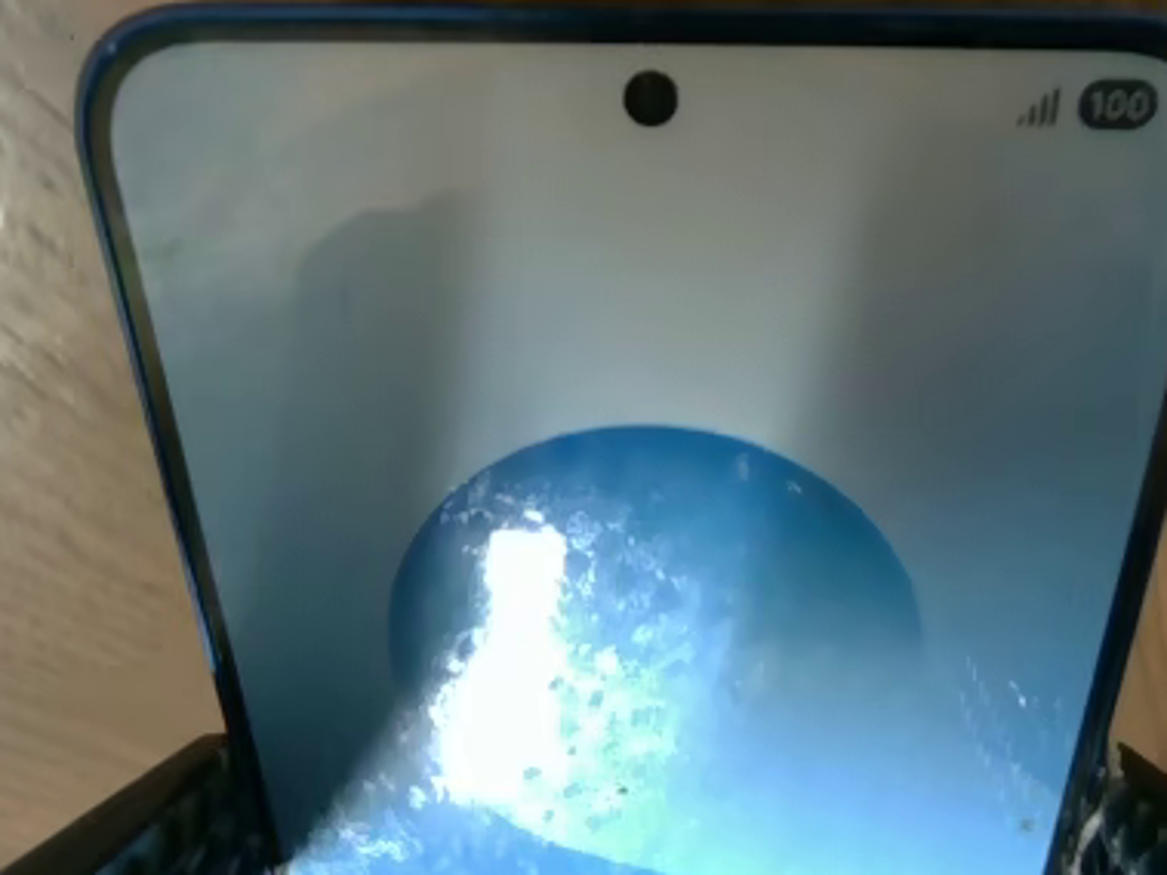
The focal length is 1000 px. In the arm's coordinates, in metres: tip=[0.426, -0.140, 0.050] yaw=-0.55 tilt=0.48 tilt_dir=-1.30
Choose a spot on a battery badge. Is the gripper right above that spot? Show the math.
Battery badge: pixel (1119, 106)
Where the gripper would land: (662, 801)
Gap right in the picture ≈ 0.030 m
Gap up in the picture ≈ 0.063 m
Picture right, in the arm's axes = (cos(yaw), sin(yaw)) = (cos(-0.55), sin(-0.55)) = (0.853, -0.523)
Picture up, in the arm's axes = (-sin(yaw), cos(yaw)) = (0.523, 0.853)
Move = gap right × picture right + gap up × picture up = 0.030 × (0.853, -0.523) + 0.063 × (0.523, 0.853) = (0.059, 0.038) m
New position = tip + move = (0.426, -0.140) + (0.059, 0.038) = (0.485, -0.102) m
Distance to move = √(0.059² + 0.038²) = 0.070 m
Lined up (within 0.02 m)? 0.070 ≥ 0.02, so no
